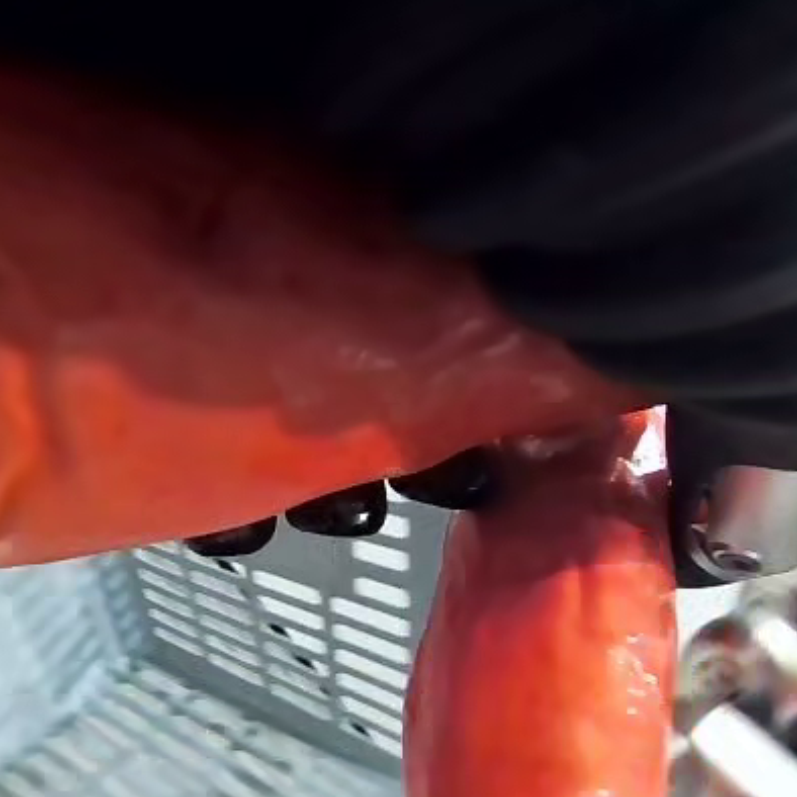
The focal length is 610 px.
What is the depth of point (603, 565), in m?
0.092
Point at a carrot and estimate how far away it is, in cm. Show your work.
Location: (535, 729)
Edge pixels: (411, 684), (668, 684)
Size in the image = 668 - 411 = 257 px
Actual size ≈ 4.1 cm
Distance = focal length * actual size / size in the image = 610 * 4.1 / 257 = 9.7 cm
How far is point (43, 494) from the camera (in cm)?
6.8
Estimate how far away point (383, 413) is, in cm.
6.9
